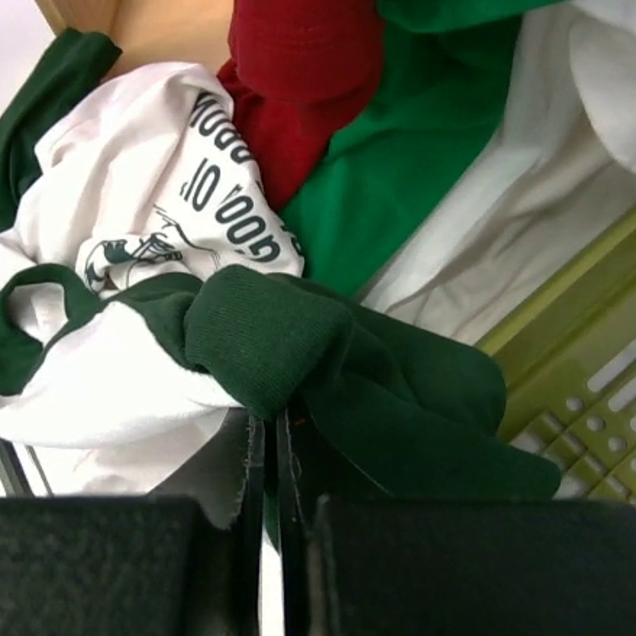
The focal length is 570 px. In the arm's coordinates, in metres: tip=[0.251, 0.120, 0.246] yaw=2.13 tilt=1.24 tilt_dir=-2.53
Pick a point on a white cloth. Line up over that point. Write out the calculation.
White cloth: at (622, 90)
Spot straight below the gripper: (271, 398)
Gap right in the picture ≈ 0.107 m
Gap up in the picture ≈ 0.092 m
Picture right, in the arm's axes = (cos(yaw), sin(yaw)) = (cos(2.13), sin(2.13)) = (-0.531, 0.848)
Picture up, in the arm's axes = (-sin(yaw), cos(yaw)) = (-0.848, -0.531)
Move = gap right × picture right + gap up × picture up = 0.107 × (-0.531, 0.848) + 0.092 × (-0.848, -0.531) = (-0.135, 0.042) m
New position = tip + move = (0.251, 0.120) + (-0.135, 0.042) = (0.116, 0.162) m
Length of the move = √((-0.135)² + 0.042²) = 0.141 m
Lined up to begin with (within 0.02 m)? 0.141 ≥ 0.02, so no
